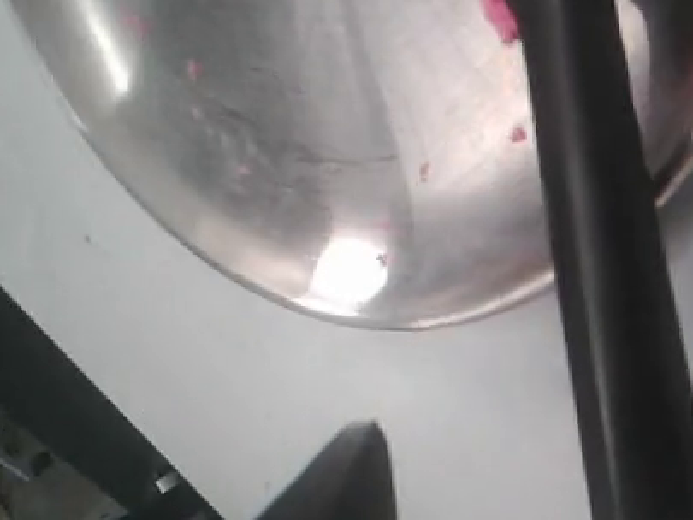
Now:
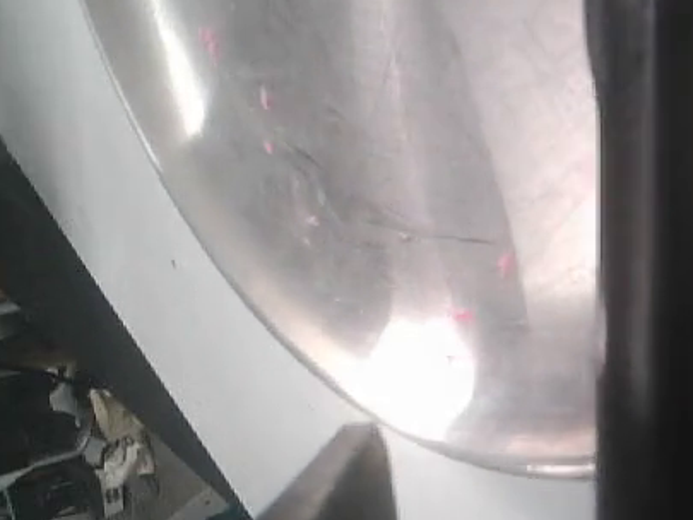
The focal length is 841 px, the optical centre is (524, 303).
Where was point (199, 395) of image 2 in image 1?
[130, 371]
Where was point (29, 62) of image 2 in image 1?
out of view
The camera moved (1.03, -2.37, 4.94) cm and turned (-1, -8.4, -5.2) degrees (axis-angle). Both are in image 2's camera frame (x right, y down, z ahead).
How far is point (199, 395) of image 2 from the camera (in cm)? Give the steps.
Match in image 1: (130, 371)
Lens distortion: small
Corrected for the turn = (130, 371) rotated by (1, 8.4, 5.2) degrees = (268, 324)
Disparity in y = 324 - 395 = -71 px
Pixels from centre = 324 - 303 = 21 px
Depth = (focal length * move down - pixels from centre * move ahead) / disparity = (841 * (-2.37) - 21 * 4.94) / (-71) = (-1993.17 - 103.74) / (-71) = -2096.91 / (-71) = 29.5 cm
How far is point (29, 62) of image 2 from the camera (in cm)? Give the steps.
Match in image 1: out of view, so can't triangulate
Estimated depth ~ 34.4 cm
